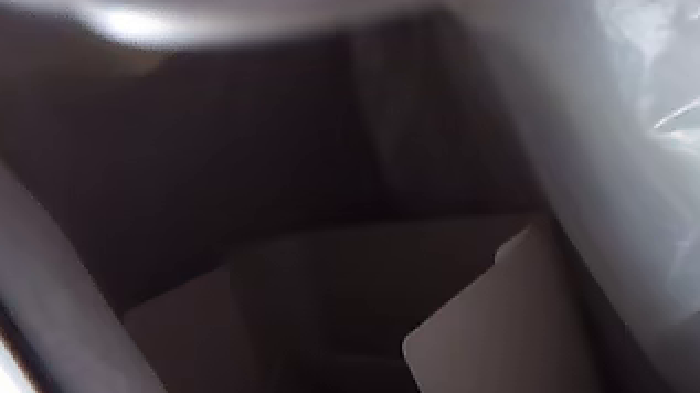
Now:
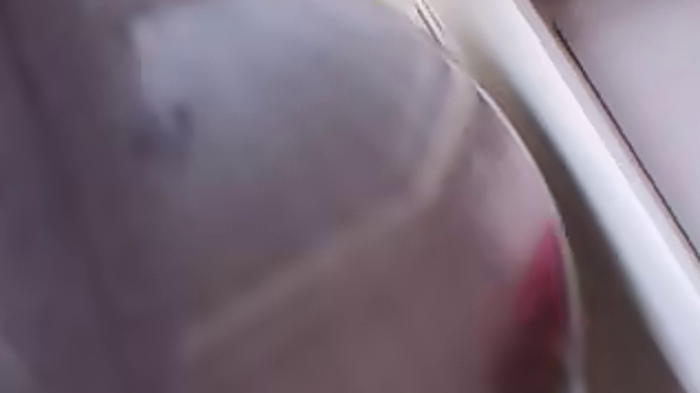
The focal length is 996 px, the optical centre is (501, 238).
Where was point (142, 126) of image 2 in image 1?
out of view
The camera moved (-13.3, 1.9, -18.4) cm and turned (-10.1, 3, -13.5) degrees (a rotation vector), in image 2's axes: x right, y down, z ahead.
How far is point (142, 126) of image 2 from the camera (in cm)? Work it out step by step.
Match in image 1: out of view, so can't triangulate
Estimated depth ~ 35.7 cm
